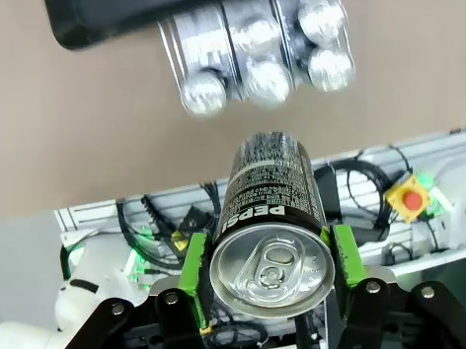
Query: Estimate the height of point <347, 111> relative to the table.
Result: 0.0 centimeters.
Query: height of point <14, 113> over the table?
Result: 0.0 centimeters.
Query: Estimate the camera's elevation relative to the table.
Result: 52.7 centimeters.
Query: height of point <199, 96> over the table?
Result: 12.8 centimeters.
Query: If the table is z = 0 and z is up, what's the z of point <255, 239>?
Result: 41.1 centimeters.
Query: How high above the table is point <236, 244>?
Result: 41.2 centimeters.
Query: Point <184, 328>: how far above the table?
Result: 45.7 centimeters.
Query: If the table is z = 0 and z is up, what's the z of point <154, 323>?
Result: 45.2 centimeters.
